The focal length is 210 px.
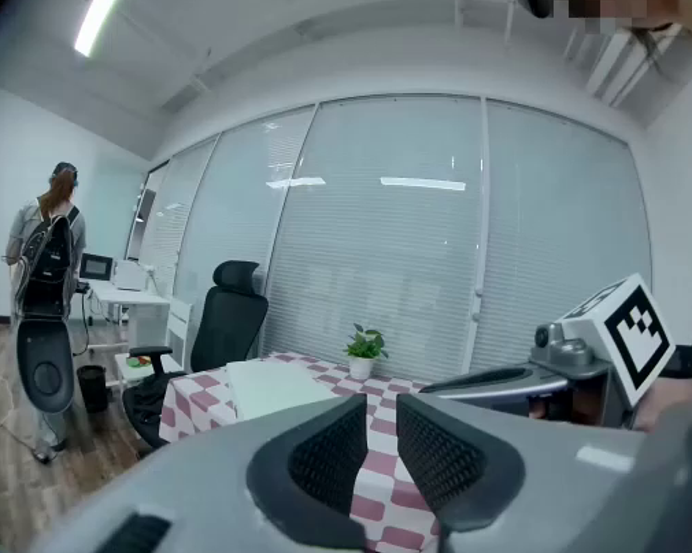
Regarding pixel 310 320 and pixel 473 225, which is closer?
pixel 473 225

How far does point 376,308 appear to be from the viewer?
36.98 inches

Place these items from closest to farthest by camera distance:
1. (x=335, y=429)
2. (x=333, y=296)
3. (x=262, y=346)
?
(x=335, y=429), (x=333, y=296), (x=262, y=346)

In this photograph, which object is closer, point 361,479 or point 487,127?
point 361,479

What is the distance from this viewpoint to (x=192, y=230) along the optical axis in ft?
5.301

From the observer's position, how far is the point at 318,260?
43.03 inches

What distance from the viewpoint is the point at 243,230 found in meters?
1.345

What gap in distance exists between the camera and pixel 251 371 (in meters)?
0.572

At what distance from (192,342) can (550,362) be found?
1.679 meters

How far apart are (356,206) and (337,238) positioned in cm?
19.8

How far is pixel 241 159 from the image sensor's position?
59.85 inches

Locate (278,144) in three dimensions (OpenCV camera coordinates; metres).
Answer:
(-0.506, -0.954, 1.381)

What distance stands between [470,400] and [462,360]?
2.701 feet

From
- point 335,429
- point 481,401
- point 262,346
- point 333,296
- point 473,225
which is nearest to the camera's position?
point 335,429

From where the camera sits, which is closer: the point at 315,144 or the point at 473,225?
the point at 473,225

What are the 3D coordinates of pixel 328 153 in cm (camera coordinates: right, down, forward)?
(-12.5, -74.9, 119.4)

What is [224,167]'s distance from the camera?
5.252 feet

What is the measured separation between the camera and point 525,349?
0.653 m

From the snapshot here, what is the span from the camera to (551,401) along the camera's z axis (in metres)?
0.080

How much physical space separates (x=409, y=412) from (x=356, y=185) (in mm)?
1139

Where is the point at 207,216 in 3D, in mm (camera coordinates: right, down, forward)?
(-1125, -488, 1553)

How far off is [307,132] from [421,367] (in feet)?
5.221

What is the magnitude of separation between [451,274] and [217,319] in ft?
4.155
